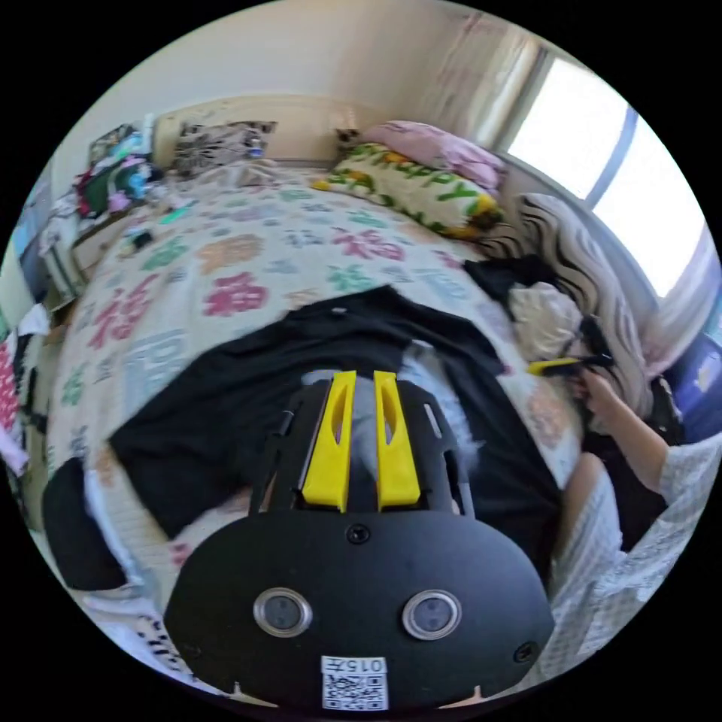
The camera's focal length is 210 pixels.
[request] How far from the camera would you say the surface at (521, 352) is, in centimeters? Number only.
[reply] 51.7
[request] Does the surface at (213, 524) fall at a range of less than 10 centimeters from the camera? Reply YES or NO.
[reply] NO
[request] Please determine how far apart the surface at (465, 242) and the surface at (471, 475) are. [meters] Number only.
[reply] 1.040
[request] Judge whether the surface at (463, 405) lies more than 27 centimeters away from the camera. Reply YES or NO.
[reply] YES
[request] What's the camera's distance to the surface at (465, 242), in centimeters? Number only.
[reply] 87.4
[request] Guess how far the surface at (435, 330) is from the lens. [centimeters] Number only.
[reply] 41.1
